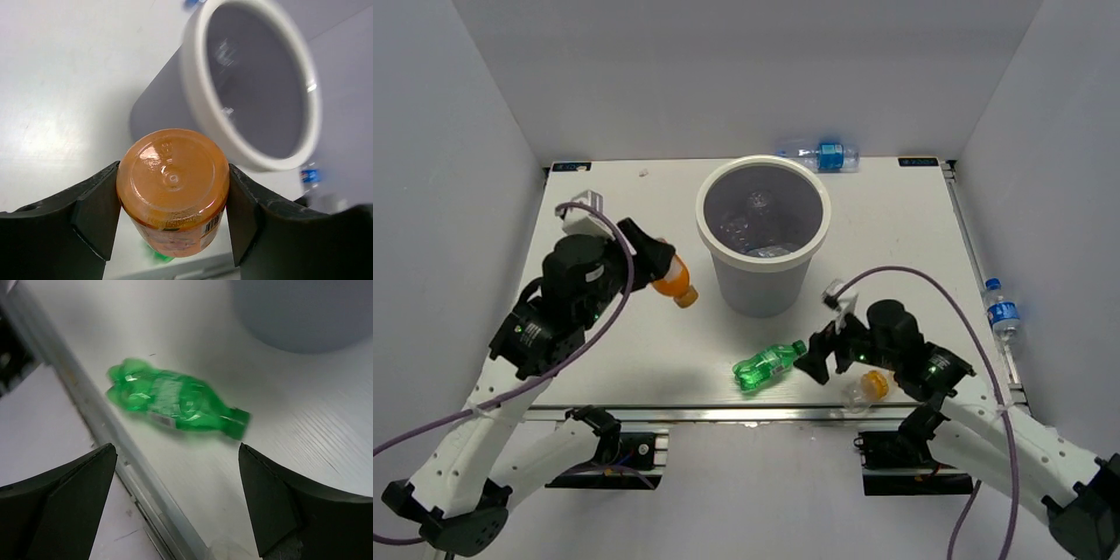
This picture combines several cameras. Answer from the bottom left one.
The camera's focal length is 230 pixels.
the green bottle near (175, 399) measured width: 5.5 cm
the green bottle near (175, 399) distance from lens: 22.7 cm
